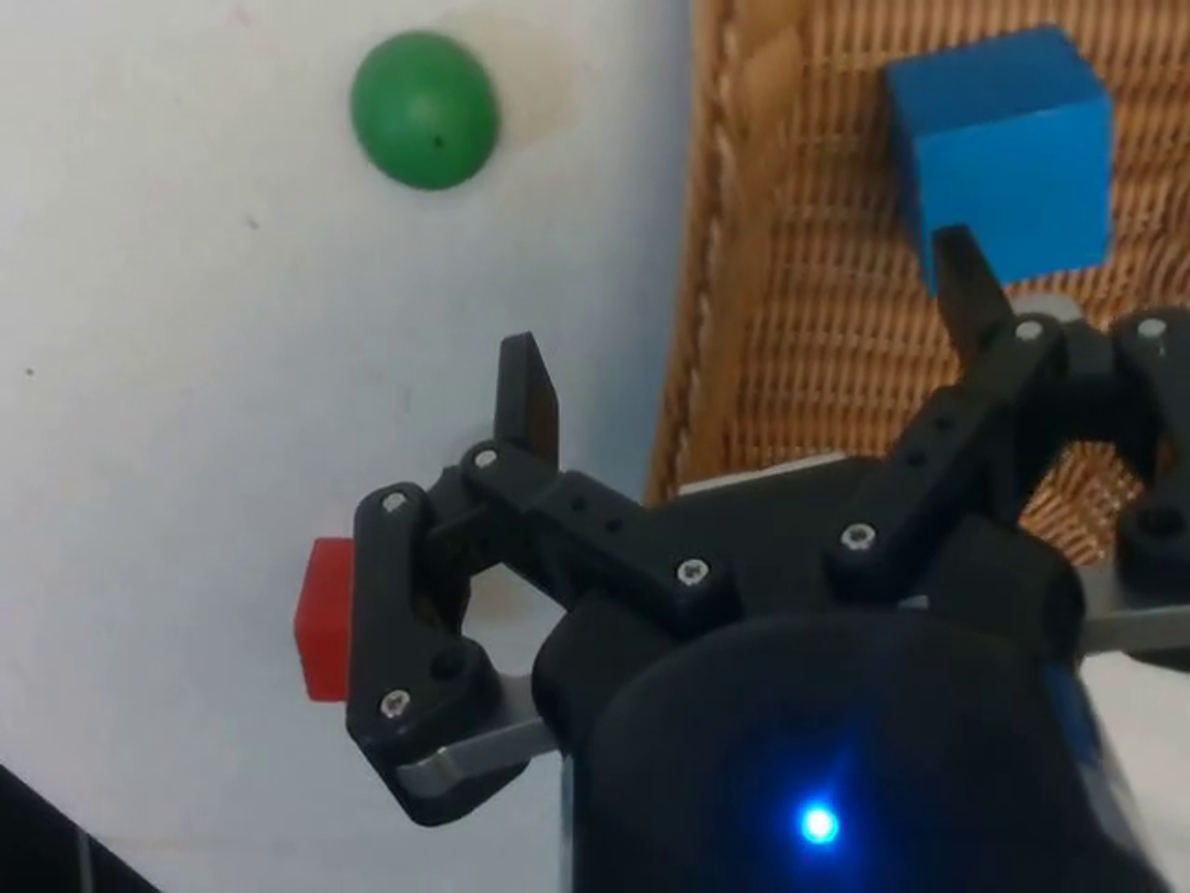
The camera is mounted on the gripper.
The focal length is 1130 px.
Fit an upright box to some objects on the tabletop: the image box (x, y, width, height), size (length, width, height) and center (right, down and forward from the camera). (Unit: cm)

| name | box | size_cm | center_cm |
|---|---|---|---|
| green ball | [351, 32, 149, 158] | [4.0, 3.6, 4.1] | [-4.8, -10.3, 33.6] |

